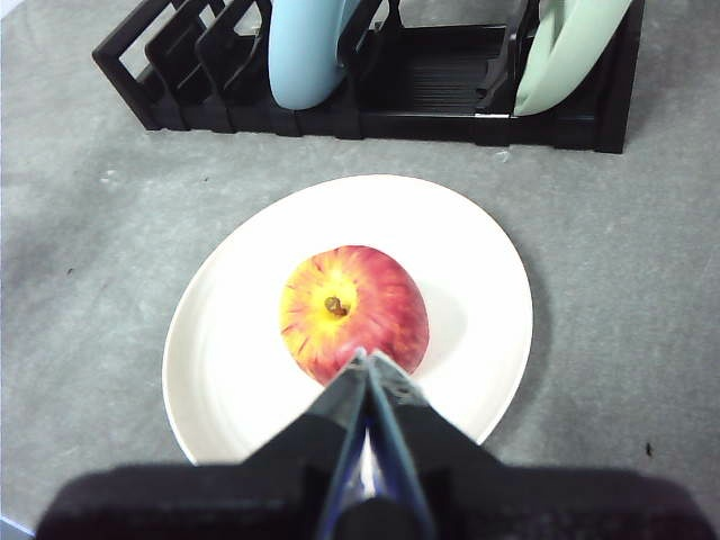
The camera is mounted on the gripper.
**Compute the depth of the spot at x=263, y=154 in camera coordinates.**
Estimated at 40.8 cm.

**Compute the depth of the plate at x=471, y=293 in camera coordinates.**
Estimated at 28.0 cm.

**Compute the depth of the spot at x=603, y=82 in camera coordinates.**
Estimated at 29.1 cm.

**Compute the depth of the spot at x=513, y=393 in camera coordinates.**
Estimated at 22.9 cm.

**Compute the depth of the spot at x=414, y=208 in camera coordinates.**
Estimated at 31.3 cm.

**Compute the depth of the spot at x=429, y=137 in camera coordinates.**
Estimated at 36.8 cm.

